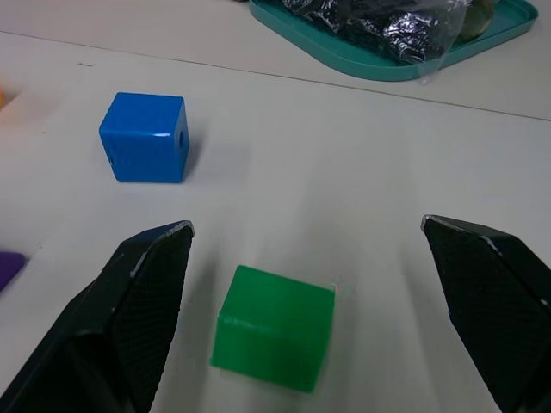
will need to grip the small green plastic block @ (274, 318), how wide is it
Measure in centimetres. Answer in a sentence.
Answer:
The real width of the small green plastic block @ (274, 318) is roughly 2.9 cm.
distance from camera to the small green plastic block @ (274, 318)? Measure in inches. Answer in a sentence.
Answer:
Measured from the camera, the small green plastic block @ (274, 318) is 3.6 in away.
